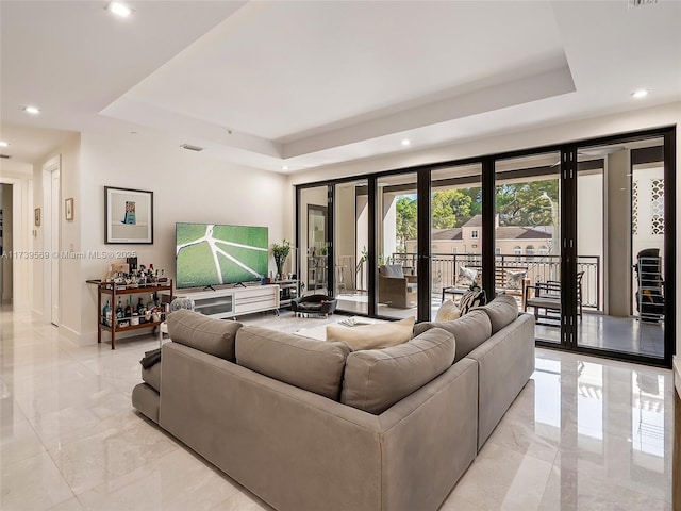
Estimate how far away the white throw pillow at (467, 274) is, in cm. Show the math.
Edge pixels: (468, 267), (468, 287)
True size ≈ 27.6 cm
Size in the image = 287 − 267 = 20 px
Focal length ≈ 370 px
Distance from the camera = focal length × true size / size in the image = 370 × 27.6 / 20 = 510.6 cm
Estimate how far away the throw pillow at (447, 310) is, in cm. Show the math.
Edge pixels: (437, 311), (460, 311)
True size ≈ 18.4 cm
Size in the image = 460 − 437 = 23 px
Distance from the camera = focal length × true size / size in the image = 370 × 18.4 / 23 = 296.0 cm
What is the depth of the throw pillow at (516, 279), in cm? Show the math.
Edge pixels: (516, 269), (516, 290)
True size ≈ 27.2 cm
Size in the image = 290 − 269 = 21 px
Distance from the camera = focal length × true size / size in the image = 370 × 27.2 / 21 = 479.2 cm
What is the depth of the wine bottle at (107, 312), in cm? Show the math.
Edge pixels: (107, 299), (107, 326)
True size ≈ 32.1 cm
Size in the image = 326 − 299 = 27 px
Distance from the camera = focal length × true size / size in the image = 370 × 32.1 / 27 = 439.9 cm
